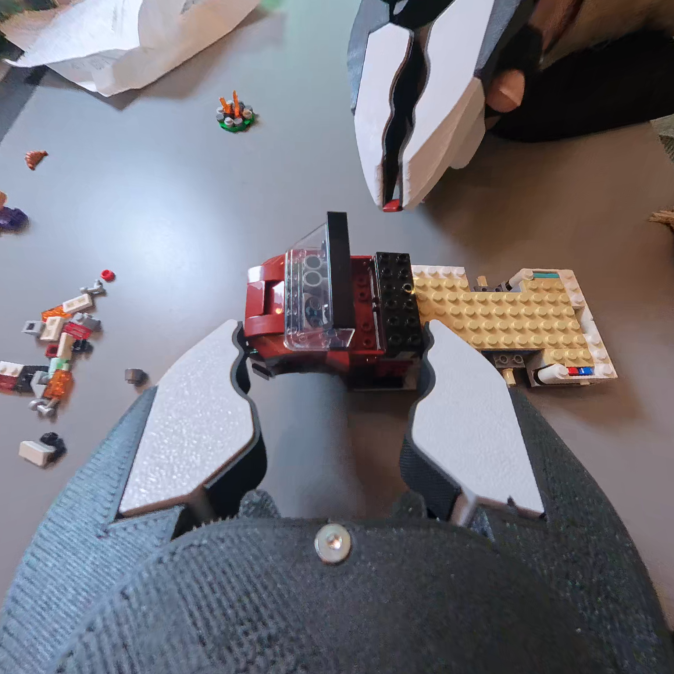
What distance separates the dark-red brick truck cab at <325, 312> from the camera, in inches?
4.2

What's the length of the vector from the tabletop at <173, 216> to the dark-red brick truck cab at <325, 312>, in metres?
0.193

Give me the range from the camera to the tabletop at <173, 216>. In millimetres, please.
229

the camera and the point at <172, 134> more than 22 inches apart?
no

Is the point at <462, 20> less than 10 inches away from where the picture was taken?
yes

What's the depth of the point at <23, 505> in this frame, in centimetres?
15.5

